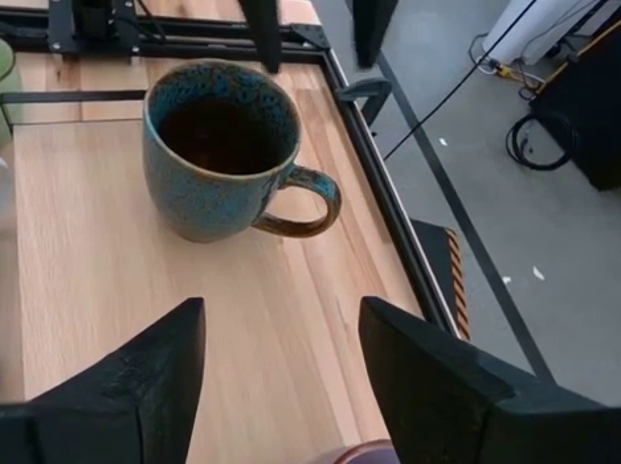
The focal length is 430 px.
how much left or right till im lined up with the dark mug at (221,119)
(Unit: inches)
Answer:
Left 1.2in
Identify whether the end effector should move up or down in the wrist image to point at the dark mug at (221,119).
Answer:
Up
how far is the handle at (305,177) away from the gripper tips
(Unit: inches)
Answer:
7.0in
How far in front of the tool tip does the dark mug at (221,119) sit along the approach axis, ignoring sideways offset in inches?
Answer:
8.6in
